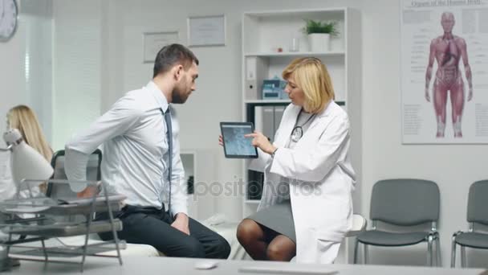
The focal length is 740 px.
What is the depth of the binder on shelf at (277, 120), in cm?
541.8
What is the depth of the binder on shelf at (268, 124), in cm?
544.1
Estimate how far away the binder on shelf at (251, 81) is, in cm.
550.0
